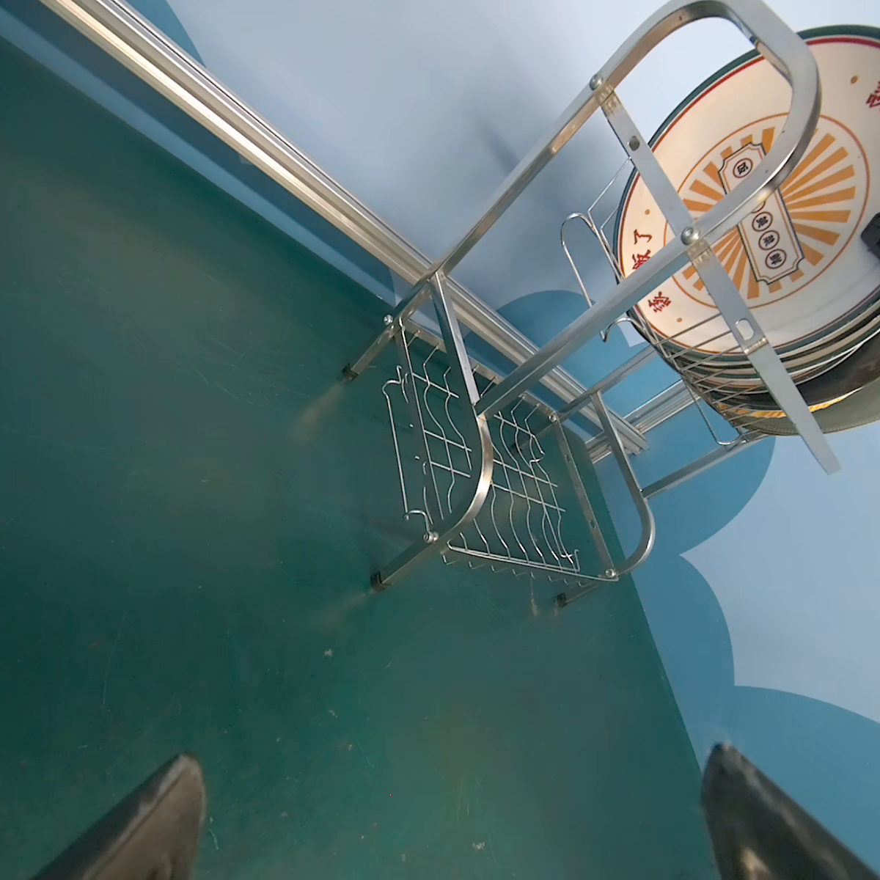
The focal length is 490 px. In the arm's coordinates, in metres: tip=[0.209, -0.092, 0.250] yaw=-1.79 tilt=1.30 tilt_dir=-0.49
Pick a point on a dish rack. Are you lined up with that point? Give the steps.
Dish rack: pixel (480, 481)
Spot straight below the gripper: (80, 877)
Error right in the picture ≈ 0.127 m
Error up in the picture ≈ 0.209 m
Picture right, in the arm's axes = (cos(yaw), sin(yaw)) = (cos(-1.79), sin(-1.79)) = (-0.217, -0.976)
Picture up, in the arm's axes = (-sin(yaw), cos(yaw)) = (0.976, -0.217)
Move = error right * picture right + error up * picture up = 0.127 * (-0.217, -0.976) + 0.209 * (0.976, -0.217) = (0.176, -0.169) m
Goal = tip + move = (0.209, -0.092) + (0.176, -0.169) = (0.385, -0.261) m
Distance to move = sqrt(0.176^2 + (-0.169)^2) = 0.244 m
Lined up (within 0.02 m)? 0.244 >= 0.02, so no
